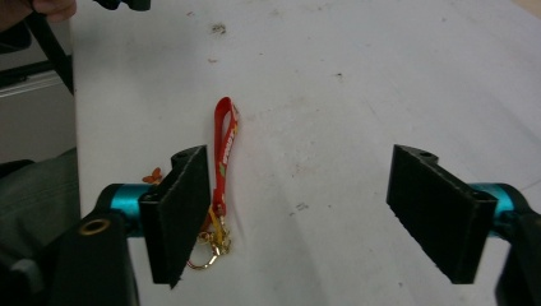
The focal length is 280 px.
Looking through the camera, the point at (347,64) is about 0.29m away.
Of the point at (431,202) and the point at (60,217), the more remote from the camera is the point at (60,217).
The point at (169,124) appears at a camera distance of 0.26m.
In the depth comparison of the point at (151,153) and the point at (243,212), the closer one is the point at (243,212).
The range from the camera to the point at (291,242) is 0.20m.
